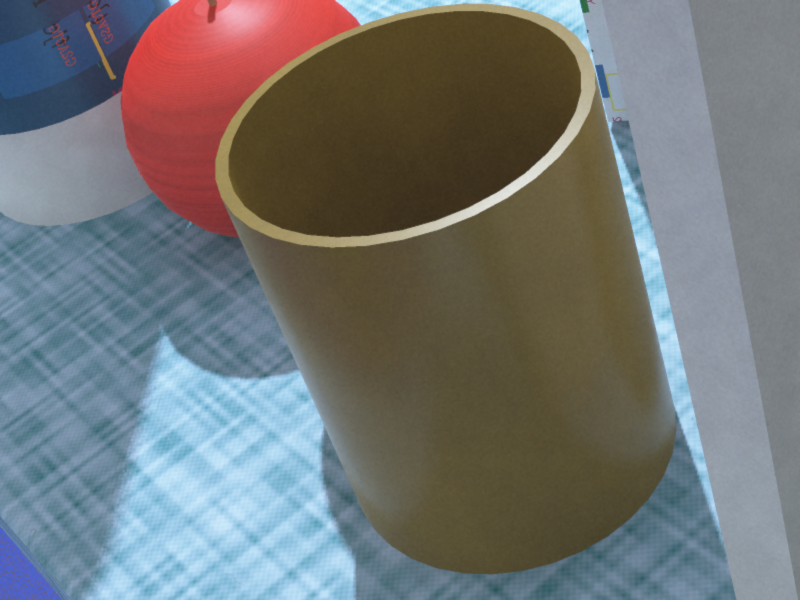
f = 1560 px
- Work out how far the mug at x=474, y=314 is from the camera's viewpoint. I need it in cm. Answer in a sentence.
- From the lens, the mug at x=474, y=314 is about 32.2cm away.
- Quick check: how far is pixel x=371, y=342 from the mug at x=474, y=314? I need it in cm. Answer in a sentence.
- distance from pixel x=371, y=342 to the mug at x=474, y=314 is roughly 2.3cm
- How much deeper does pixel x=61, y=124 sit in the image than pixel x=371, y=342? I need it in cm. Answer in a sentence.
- The range offset of pixel x=61, y=124 beyond pixel x=371, y=342 is 18.5cm.
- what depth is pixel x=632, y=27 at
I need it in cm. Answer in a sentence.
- In camera coordinates, pixel x=632, y=27 has a depth of 23.6cm.
